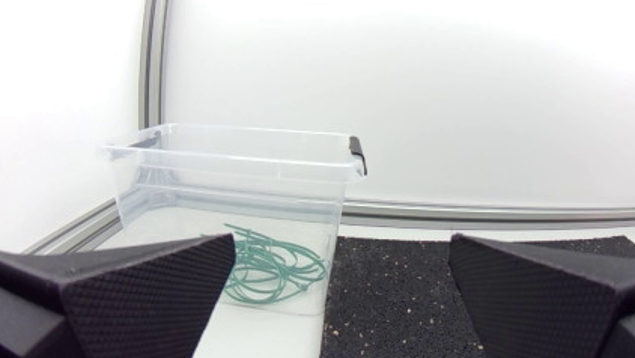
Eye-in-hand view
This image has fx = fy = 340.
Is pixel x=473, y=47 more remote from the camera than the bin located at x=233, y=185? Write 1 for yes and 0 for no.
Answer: 1
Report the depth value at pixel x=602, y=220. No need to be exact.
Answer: The camera is 57 centimeters from pixel x=602, y=220.
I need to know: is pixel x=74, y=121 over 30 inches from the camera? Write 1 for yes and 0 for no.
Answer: 0
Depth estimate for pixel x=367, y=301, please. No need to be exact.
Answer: Roughly 36 centimeters from the viewpoint.
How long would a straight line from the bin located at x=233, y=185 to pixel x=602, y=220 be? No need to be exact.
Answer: ~77 centimeters
